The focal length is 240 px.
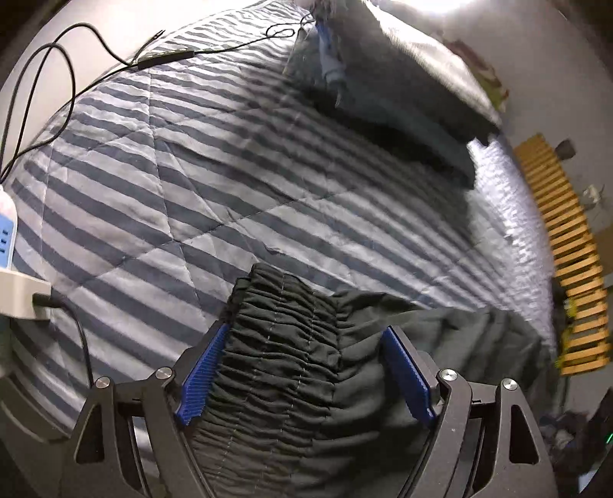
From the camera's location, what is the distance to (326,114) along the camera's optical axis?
218 mm

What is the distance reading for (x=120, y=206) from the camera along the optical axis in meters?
0.117

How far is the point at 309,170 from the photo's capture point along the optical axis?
184mm

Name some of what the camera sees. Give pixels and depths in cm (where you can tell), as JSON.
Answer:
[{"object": "striped bedspread", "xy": [192, 184], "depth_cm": 14.2}, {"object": "white power adapter", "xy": [19, 295]}, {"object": "black pants", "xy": [290, 344], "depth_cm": 11.9}]

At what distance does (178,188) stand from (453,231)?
290 mm

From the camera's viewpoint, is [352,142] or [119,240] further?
[352,142]

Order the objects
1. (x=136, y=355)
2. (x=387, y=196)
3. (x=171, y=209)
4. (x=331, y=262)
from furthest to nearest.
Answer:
(x=387, y=196) → (x=331, y=262) → (x=171, y=209) → (x=136, y=355)

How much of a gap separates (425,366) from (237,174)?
6.45 inches

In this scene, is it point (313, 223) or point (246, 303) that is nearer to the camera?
point (246, 303)

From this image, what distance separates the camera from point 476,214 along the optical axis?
0.304 m

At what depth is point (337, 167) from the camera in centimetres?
19.8

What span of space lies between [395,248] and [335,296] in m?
0.081

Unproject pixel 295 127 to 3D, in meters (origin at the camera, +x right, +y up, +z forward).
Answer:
(-0.010, 0.123, 0.194)

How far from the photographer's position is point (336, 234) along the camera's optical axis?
0.176 meters

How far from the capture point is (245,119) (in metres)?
0.176

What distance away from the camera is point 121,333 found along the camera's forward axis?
9.9 cm

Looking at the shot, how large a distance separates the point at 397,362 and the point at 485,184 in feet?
1.646

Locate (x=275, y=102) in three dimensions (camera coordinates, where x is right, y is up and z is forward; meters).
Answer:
(-0.031, 0.157, 0.196)
